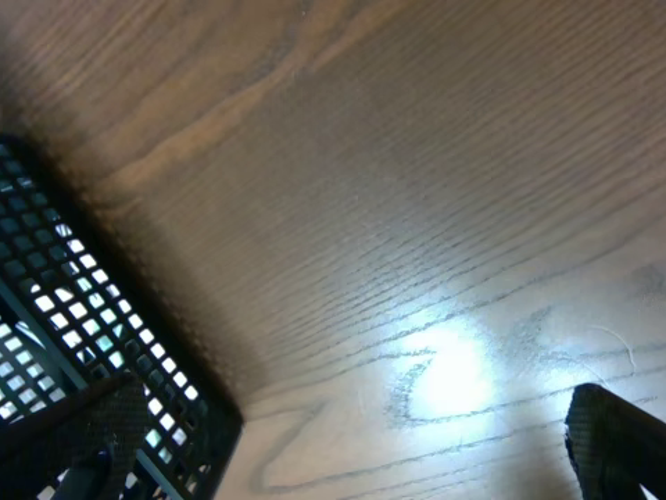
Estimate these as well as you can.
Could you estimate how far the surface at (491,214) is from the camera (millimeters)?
About 244 millimeters
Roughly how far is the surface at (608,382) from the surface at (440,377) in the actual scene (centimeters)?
About 9.8 centimeters
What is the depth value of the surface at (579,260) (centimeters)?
About 23.9 centimeters
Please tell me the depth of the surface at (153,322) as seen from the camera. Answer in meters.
About 0.315 meters
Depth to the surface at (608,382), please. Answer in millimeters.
About 257 millimeters
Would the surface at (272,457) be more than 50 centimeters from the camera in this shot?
Nope
